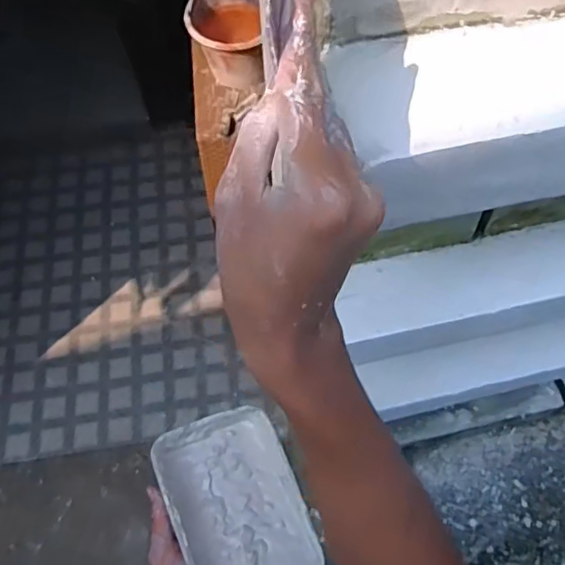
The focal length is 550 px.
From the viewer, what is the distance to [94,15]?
2.134 meters

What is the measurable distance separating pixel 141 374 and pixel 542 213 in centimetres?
141.7

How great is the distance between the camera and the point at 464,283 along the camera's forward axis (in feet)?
1.948

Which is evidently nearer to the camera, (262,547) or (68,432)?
(262,547)

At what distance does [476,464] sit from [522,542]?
0.227 m

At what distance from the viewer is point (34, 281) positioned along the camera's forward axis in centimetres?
191.1

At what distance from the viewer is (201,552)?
494 mm

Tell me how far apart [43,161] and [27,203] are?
0.177m

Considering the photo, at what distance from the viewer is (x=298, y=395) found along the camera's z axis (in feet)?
0.912

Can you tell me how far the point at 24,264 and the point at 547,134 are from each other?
6.444 feet

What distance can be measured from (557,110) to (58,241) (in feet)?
6.441

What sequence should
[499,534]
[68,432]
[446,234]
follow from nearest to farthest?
[446,234], [499,534], [68,432]

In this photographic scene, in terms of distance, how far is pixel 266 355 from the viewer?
26.7 centimetres

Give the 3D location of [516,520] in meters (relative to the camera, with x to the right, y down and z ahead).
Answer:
(0.638, 0.650, 1.463)

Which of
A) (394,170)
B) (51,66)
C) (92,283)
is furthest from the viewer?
(51,66)

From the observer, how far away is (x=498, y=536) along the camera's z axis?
1441mm

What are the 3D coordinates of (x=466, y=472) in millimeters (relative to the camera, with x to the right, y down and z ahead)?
(515, 532, 1512)

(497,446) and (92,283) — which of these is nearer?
(497,446)

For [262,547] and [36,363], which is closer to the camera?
[262,547]

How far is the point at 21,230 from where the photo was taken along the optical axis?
2070 millimetres

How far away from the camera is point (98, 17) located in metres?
2.134

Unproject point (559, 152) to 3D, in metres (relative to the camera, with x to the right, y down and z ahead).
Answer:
(0.179, -0.084, 0.352)

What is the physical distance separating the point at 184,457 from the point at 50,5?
2130mm
